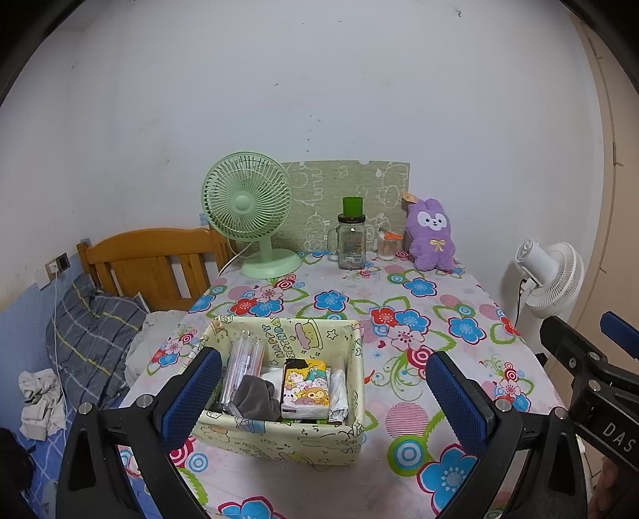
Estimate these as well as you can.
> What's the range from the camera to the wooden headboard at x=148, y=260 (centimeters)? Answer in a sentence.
The estimated depth of the wooden headboard at x=148, y=260 from the camera is 79.9 centimeters.
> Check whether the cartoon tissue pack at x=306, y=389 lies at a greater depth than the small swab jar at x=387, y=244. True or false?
False.
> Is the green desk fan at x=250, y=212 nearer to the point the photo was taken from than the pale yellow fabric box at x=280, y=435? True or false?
False.
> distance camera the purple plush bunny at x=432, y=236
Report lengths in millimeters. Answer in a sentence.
The purple plush bunny at x=432, y=236 lies at roughly 614 millimeters from the camera.
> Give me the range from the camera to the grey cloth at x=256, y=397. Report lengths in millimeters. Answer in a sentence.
From where the picture was taken, the grey cloth at x=256, y=397 is about 220 millimeters away.
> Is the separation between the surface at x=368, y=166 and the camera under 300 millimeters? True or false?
False.
